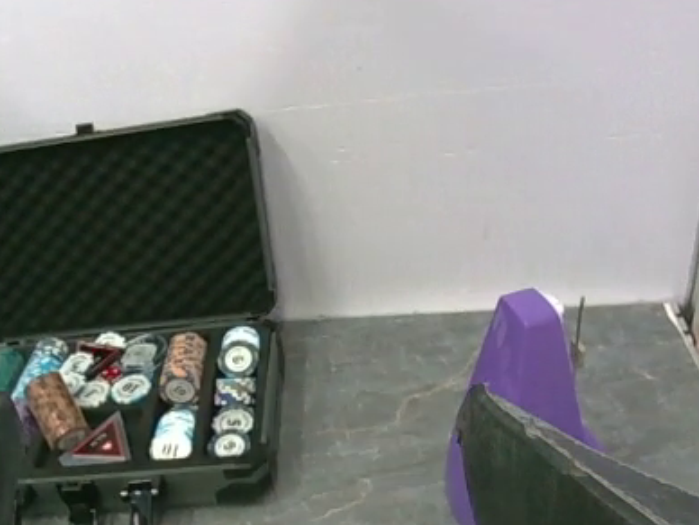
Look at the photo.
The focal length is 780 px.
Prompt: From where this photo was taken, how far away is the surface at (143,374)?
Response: about 74.5 centimeters

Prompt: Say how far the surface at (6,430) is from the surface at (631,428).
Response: about 65.6 centimeters

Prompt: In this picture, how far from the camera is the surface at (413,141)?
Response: about 79.7 centimeters

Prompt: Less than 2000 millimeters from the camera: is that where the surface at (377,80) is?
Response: yes

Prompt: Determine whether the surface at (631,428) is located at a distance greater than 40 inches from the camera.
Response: no

